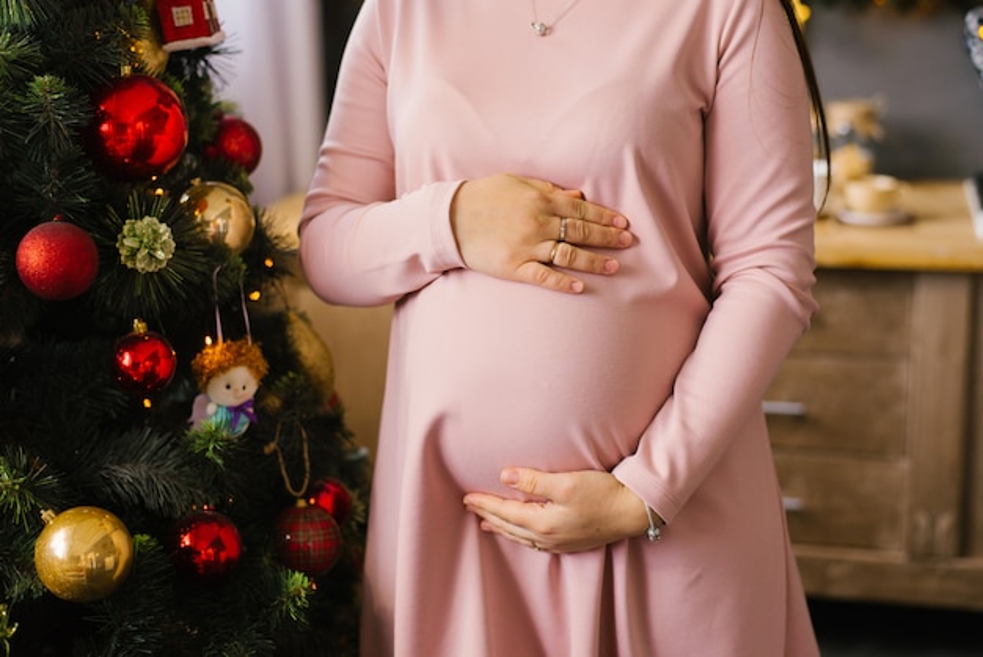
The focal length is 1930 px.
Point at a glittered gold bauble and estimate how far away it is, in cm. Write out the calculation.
Location: (84, 554)
Endpoints: (38, 576), (129, 533)
Apparent span = sqrt((129 - 38)^2 + (576 - 533)^2) = 101 px
Physical span: about 8.5 cm
Depth = focal length * physical span / apparent span = 1930 * 8.5 / 101 = 162.4 cm
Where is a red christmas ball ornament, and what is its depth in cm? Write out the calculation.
Location: (138, 128)
Endpoints: (126, 179), (149, 76)
Apparent span = sqrt((149 - 126)^2 + (179 - 76)^2) = 106 px
Physical span: about 9.3 cm
Depth = focal length * physical span / apparent span = 1930 * 9.3 / 106 = 169.3 cm
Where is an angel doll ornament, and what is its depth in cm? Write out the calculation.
Location: (226, 385)
Endpoints: (217, 429), (237, 340)
Apparent span = sqrt((237 - 217)^2 + (429 - 340)^2) = 91 px
Physical span: about 8.7 cm
Depth = focal length * physical span / apparent span = 1930 * 8.7 / 91 = 184.5 cm
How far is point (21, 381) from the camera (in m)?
1.747
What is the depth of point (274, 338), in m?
1.940
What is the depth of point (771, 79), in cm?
172.4
